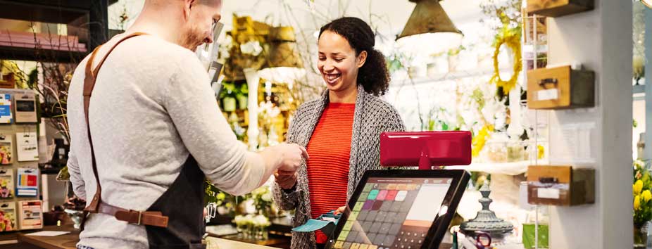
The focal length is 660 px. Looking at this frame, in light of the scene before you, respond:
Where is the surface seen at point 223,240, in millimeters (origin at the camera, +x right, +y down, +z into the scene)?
(-458, 521, 2939)

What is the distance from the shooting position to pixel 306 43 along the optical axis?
5.02 metres

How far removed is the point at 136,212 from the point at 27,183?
3418 millimetres

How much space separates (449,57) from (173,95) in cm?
403

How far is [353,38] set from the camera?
8.11 feet

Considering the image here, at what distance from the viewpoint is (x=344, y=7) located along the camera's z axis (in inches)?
217

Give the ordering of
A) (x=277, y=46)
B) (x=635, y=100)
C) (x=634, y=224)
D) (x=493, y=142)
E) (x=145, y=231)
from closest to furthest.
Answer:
(x=145, y=231) < (x=634, y=224) < (x=635, y=100) < (x=493, y=142) < (x=277, y=46)

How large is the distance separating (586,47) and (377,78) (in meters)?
1.05

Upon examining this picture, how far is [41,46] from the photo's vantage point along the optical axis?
5.03 meters

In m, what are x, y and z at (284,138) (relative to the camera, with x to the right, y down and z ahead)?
(-0.35, 0.12, 5.53)

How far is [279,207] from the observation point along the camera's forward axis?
246 cm

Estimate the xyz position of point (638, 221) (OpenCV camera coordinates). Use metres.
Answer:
(1.14, 0.36, 2.39)

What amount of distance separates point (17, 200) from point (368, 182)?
140 inches

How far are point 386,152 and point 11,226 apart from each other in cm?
353

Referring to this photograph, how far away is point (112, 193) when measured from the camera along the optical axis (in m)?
1.50

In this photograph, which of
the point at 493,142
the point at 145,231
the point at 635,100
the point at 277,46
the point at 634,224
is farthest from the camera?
the point at 277,46

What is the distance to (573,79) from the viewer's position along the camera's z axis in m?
1.57

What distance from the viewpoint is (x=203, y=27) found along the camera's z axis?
1.65 m

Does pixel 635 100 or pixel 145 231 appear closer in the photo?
pixel 145 231

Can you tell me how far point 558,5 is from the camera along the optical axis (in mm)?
1616

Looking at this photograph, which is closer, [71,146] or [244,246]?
[71,146]

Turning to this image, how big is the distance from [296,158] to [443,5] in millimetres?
4024

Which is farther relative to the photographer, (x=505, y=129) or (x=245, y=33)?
(x=245, y=33)
